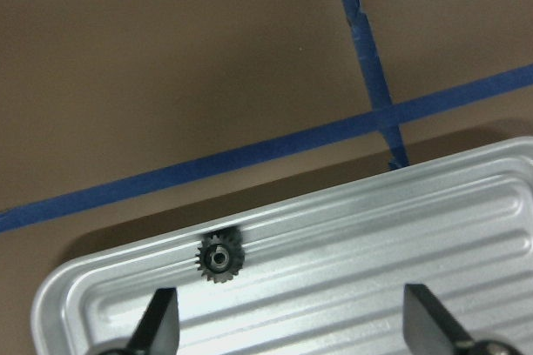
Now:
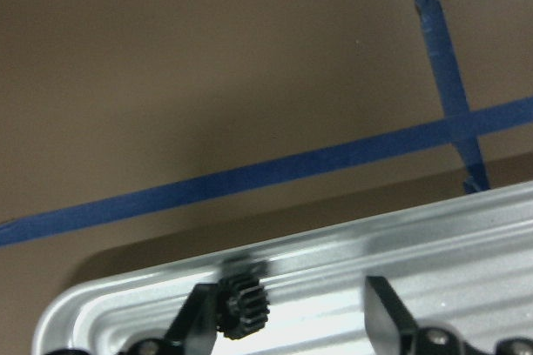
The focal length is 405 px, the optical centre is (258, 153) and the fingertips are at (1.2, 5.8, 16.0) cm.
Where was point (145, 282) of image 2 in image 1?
[128, 255]
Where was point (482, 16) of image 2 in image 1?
[401, 27]
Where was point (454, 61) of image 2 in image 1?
[379, 64]
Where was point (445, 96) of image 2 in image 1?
[372, 92]
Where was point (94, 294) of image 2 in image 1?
[82, 269]
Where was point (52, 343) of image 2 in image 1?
[47, 314]
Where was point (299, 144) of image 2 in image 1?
[255, 136]
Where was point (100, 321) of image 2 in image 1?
[89, 293]
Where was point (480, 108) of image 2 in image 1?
[400, 102]
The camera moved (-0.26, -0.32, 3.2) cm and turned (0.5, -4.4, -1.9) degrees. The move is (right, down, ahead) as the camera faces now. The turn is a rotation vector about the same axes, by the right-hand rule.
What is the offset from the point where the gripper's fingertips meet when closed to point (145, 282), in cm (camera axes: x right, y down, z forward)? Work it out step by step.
Match in image 1: (128, 255)
Lens distortion: small
With the camera's turn undone = (128, 255) rotated by (-0.5, 4.4, 1.9) degrees = (158, 253)
Disparity in y = 253 − 282 = -29 px
Pixels from centre = 253 − 153 = 100 px
Depth = (focal length × move down − pixels from centre × move ahead) / disparity = (405 × (-0.32) − 100 × 3.2) / (-29) = (-129.6 − 320) / (-29) = -449.6 / (-29) = 15.5 cm
Right of the camera = (x − centre x) × depth / focal length = (145 − 258) × 15.5 / 405 = -4.3 cm
Down from the camera = (y − centre y) × depth / focal length = (282 − 153) × 15.5 / 405 = 4.9 cm
Offset = (right, down, depth) − fingertips = (-4.3, 4.9, 15.5) − (1.2, 5.8, 16.0) = (-5.5, -0.9, -0.5) cm
Would closing now pinch that exact spot? no
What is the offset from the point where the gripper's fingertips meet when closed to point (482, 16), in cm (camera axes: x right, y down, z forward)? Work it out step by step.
Match in image 1: (401, 27)
Lens distortion: small
With the camera's turn undone = (401, 27) rotated by (-0.5, 4.4, 1.9) degrees = (441, 32)
Disparity in x = 441 − 482 = -41 px
Pixels from centre = 441 − 258 = 183 px
Depth = (focal length × move right − pixels from centre × move ahead) / disparity = (405 × (-0.26) − 183 × 3.2) / (-41) = (-105.3 − 585.6) / (-41) = -690.9 / (-41) = 16.9 cm
Right of the camera = (x − centre x) × depth / focal length = (482 − 258) × 16.9 / 405 = 9.3 cm
Down from the camera = (y − centre y) × depth / focal length = (16 − 153) × 16.9 / 405 = -5.7 cm
Offset = (right, down, depth) − fingertips = (9.3, -5.7, 16.9) − (1.2, 5.8, 16.0) = (8.1, -11.5, 0.9) cm
Would closing now pinch that exact spot? no
